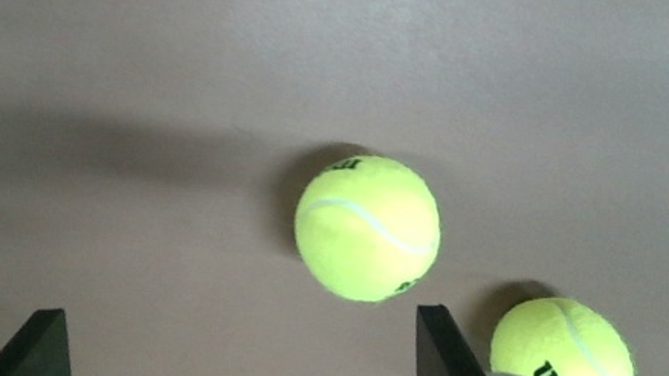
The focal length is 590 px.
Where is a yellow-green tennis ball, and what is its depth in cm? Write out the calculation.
Pixel: (368, 228)
Opposite edges: (327, 166), (409, 288)
Size in pixels = sqrt((409 - 327)**2 + (288 - 166)**2) = 147 px
Real size ~ 6.5 cm
Distance = focal length * real size / size in pixels = 590 * 6.5 / 147 = 26.1 cm
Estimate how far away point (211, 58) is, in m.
0.288
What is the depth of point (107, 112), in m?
0.287
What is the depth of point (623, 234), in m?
0.337
